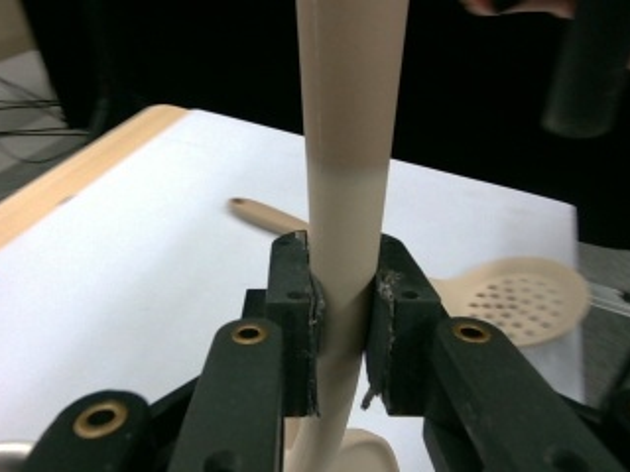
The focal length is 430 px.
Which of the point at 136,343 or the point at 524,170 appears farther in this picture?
the point at 524,170

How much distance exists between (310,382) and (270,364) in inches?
0.78

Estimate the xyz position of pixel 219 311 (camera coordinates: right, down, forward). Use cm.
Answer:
(-8.1, 6.4, 35.9)

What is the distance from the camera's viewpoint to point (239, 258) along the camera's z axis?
1.337 feet

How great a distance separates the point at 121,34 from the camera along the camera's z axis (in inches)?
52.02

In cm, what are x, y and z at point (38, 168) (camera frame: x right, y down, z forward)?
(-107.3, -26.4, 160.7)

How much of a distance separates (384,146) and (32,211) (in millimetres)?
517

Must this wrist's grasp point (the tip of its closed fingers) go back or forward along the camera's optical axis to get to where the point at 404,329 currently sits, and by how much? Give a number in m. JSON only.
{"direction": "back", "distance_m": 0.038}

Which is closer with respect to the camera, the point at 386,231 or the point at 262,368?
the point at 262,368

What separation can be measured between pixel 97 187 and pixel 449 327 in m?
0.491

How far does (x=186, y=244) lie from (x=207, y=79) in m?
1.092

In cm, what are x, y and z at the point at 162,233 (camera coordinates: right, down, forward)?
(-15.5, -0.3, 42.7)

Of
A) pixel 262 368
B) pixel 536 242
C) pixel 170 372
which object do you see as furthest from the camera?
pixel 536 242

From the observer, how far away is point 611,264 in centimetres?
146.6

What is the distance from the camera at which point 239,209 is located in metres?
0.437

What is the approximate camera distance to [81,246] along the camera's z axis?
0.405m

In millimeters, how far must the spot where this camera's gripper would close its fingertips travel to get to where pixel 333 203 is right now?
43

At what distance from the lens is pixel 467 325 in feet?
0.236

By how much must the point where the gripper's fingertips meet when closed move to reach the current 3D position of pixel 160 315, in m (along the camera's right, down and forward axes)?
(-0.134, 0.059, 0.238)

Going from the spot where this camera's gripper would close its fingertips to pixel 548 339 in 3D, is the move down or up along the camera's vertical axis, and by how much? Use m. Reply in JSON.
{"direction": "down", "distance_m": 0.066}

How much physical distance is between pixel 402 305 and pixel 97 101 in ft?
5.384

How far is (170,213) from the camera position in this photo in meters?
0.450

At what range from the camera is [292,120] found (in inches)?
52.29

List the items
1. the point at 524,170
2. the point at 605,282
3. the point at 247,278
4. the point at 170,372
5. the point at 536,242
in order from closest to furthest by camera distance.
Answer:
1. the point at 170,372
2. the point at 247,278
3. the point at 536,242
4. the point at 524,170
5. the point at 605,282

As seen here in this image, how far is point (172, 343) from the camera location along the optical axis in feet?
1.090

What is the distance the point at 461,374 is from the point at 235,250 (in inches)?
14.47

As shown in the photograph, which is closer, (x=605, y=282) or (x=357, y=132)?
(x=357, y=132)
